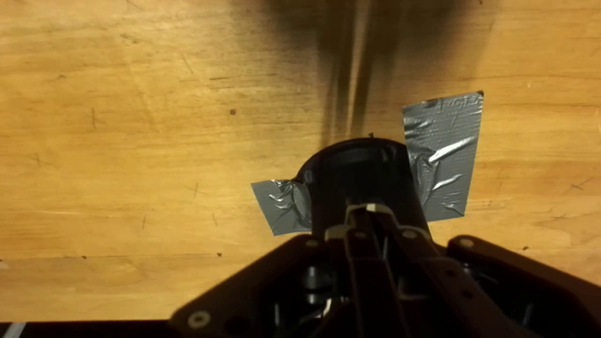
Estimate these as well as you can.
**Please verify whether the lens is less than 10 cm from the spot at pixel (224, 47). Format: JSON**
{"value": false}

**What's the length of the vector from the spot at pixel (223, 297) to the spot at pixel (224, 47) (centimetres)? Format: JSON**
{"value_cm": 14.3}

**Need depth of the spot at pixel (214, 307) from the camera. Use centimetres. Format: JSON**
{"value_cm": 8.8}

**Between the spot at pixel (479, 173) and the spot at pixel (182, 314), how far is it (centimetres)? Format: JSON**
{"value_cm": 23.9}

**How far does the spot at pixel (182, 314) lie from the point of view of this shot (centimetres)? Format: JSON**
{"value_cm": 8.7}

